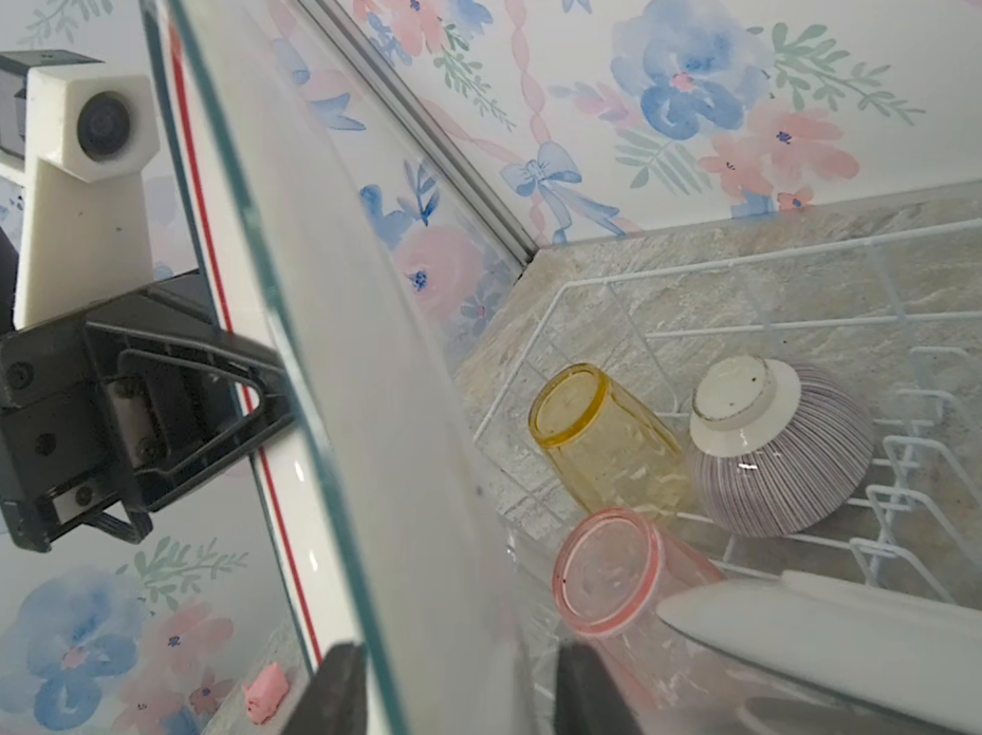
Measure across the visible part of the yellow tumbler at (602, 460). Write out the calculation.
Actual size ≈ 7.4 cm
Edges: (569, 494), (652, 411)
Size in the image = √((652 - 569)² + (494 - 411)²) = 117 px
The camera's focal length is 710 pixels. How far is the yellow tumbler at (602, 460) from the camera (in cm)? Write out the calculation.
Depth = focal length × actual size / size in the image = 710 × 7.4 / 117 = 44.9 cm
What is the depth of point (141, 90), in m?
0.238
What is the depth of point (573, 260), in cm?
87.0
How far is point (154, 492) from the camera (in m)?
0.228
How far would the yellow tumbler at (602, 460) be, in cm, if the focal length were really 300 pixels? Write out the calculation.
Depth = focal length × actual size / size in the image = 300 × 7.4 / 117 = 19.0 cm
